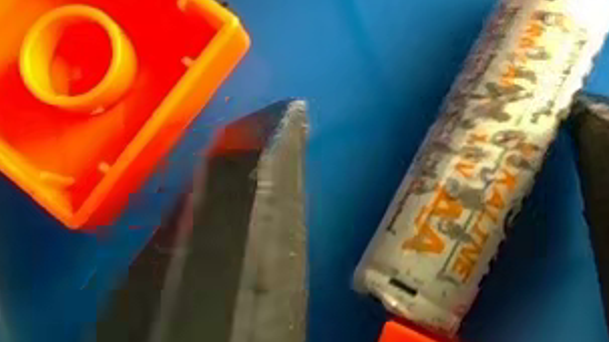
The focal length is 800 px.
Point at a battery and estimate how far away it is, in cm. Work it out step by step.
Pixel: (477, 163)
Edges: (440, 113), (539, 163)
Apparent span = sqrt((539 - 440)^2 + (163 - 113)^2) = 111 px
Real span ≈ 1.3 cm
Depth = focal length * real span / apparent span = 800 * 1.3 / 111 = 9.4 cm
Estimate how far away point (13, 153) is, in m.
0.09
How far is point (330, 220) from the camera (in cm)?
10.3
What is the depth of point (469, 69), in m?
0.10
